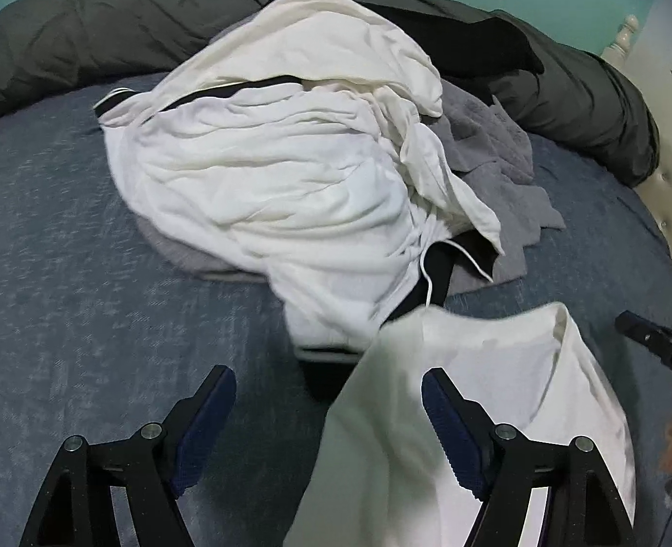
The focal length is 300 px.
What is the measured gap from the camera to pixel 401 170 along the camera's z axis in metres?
0.218

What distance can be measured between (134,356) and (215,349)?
5.2 centimetres

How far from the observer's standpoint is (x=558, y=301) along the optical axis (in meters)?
0.258

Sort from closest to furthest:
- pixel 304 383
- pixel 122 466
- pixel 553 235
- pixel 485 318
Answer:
pixel 122 466, pixel 304 383, pixel 485 318, pixel 553 235

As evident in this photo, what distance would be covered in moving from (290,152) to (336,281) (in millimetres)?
90

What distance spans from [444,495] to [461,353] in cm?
9.7

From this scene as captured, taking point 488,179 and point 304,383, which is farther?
point 488,179

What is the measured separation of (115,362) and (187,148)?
0.152 meters

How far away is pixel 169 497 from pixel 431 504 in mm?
148

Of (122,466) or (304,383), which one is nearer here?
(122,466)

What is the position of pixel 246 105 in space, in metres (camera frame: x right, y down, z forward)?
(-0.066, -0.127, 0.194)

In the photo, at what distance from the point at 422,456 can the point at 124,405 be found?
0.555 ft

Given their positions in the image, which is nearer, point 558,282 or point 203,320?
point 203,320

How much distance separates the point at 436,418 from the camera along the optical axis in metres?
0.094

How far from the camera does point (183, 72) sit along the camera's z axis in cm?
22.0

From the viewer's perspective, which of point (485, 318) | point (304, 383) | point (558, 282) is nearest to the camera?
point (304, 383)

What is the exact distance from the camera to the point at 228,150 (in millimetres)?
183

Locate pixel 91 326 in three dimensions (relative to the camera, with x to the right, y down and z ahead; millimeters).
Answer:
(-156, 32, 145)

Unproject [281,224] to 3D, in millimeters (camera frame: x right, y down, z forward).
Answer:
(-32, -29, 174)

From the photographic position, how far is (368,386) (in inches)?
6.09

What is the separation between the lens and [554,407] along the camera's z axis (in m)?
0.185

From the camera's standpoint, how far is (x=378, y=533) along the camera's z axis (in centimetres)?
11.5

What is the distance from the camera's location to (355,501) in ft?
0.411
